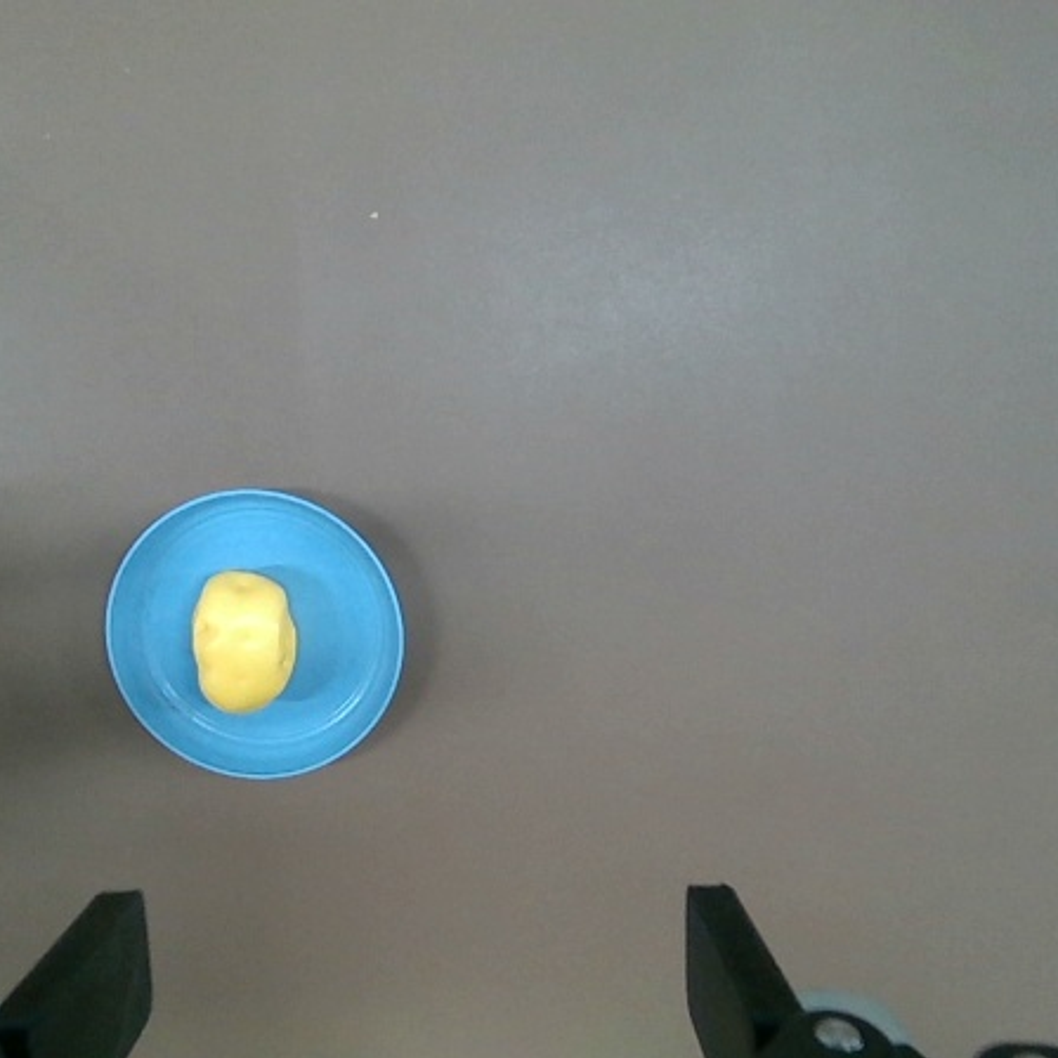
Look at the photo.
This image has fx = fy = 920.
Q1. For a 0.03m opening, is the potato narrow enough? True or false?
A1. false

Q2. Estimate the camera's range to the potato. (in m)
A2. 0.576m

